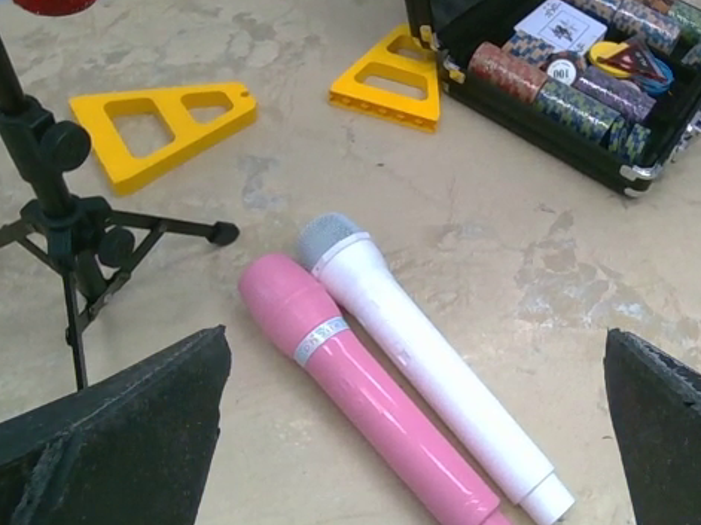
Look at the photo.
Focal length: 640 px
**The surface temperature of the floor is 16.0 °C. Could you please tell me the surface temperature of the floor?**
16.0 °C

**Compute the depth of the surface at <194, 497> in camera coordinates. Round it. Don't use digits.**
Thirteen centimetres.

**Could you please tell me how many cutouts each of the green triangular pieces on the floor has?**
The triangular pieces are yellow, not green.

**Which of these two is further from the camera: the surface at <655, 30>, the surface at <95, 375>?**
The surface at <655, 30>.

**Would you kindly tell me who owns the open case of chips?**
I'm afraid I can't tell from the photo who owns the case.

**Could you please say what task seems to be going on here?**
The gripper seems to be reaching toward the two microphones, perhaps to pick one up.

